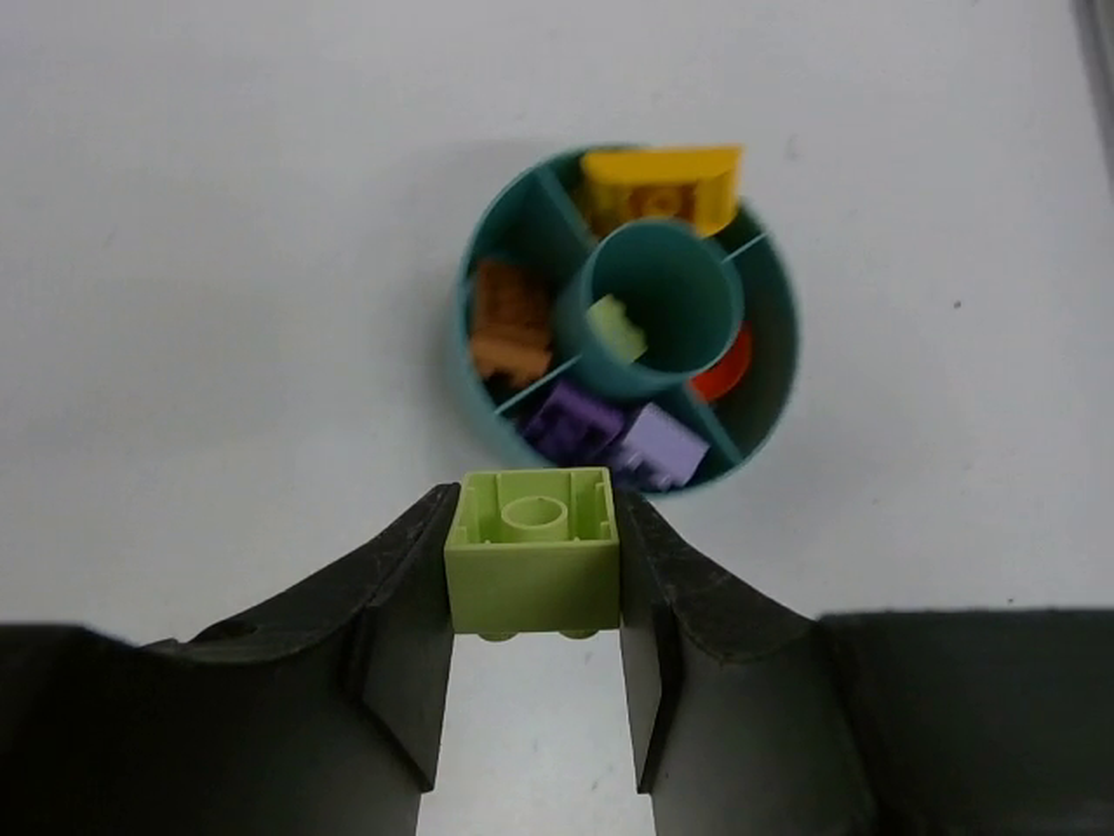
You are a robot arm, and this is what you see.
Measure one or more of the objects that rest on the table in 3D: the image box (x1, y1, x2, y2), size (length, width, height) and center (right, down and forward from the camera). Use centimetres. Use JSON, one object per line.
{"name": "teal divided round container", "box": [447, 150, 799, 495], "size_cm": [14.6, 12.7, 11.9], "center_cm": [2.5, -3.3, 30.9]}

